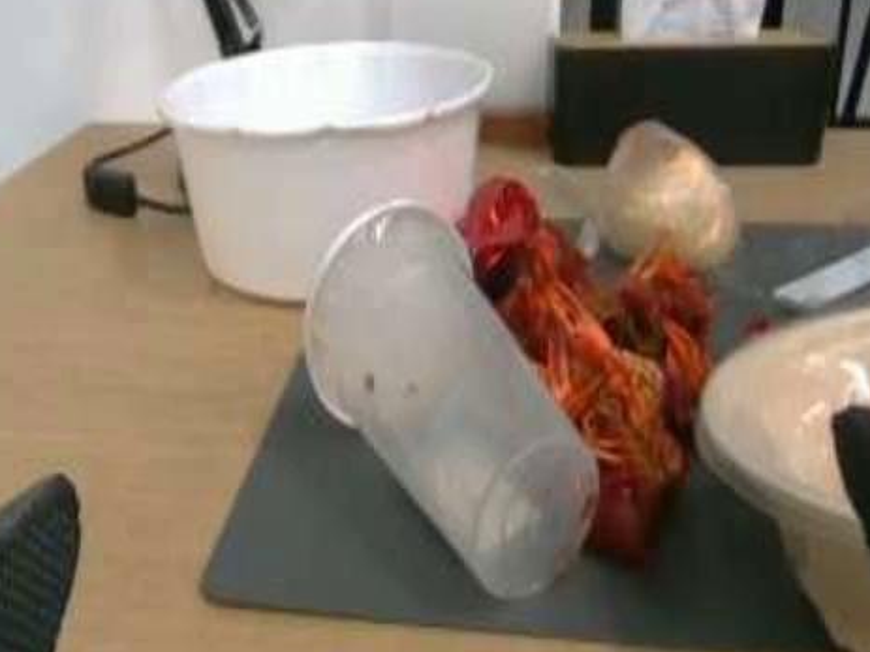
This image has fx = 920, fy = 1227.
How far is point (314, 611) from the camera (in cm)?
34.8
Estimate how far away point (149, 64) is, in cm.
93.8
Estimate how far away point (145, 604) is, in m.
0.356
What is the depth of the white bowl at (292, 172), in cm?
56.4
